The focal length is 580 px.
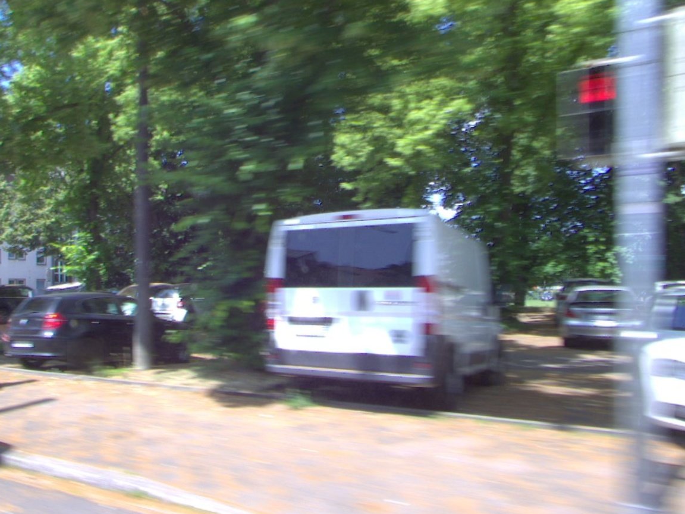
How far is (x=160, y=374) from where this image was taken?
32.3ft

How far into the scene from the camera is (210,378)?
834 centimetres

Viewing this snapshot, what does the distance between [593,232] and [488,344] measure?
70.2ft

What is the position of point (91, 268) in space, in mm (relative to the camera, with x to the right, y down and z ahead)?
(-11421, 487, 25238)

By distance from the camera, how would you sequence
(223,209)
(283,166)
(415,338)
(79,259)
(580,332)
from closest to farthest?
(415,338), (283,166), (223,209), (580,332), (79,259)

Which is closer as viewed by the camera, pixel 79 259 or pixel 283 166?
pixel 283 166

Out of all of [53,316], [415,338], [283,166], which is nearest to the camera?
[415,338]

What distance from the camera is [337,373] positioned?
6.51 m

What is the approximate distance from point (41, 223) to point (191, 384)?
36080mm

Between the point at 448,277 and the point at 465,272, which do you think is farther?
the point at 465,272

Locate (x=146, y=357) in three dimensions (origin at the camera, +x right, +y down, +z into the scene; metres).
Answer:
(-3.57, 1.77, 10.21)

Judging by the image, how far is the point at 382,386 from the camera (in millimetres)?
7142

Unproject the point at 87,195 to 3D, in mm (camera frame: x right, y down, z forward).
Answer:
(-11210, -2645, 24454)

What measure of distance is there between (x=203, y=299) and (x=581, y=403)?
17.5ft

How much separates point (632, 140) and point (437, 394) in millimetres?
3647

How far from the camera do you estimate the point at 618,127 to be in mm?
3821

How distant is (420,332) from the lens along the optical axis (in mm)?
6319

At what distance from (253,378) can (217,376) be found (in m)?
0.57

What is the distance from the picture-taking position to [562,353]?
13.8m

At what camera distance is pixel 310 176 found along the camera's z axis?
7975 millimetres

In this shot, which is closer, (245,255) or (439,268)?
(439,268)

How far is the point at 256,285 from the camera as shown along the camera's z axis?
8.44 metres

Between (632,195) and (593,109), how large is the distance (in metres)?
0.56
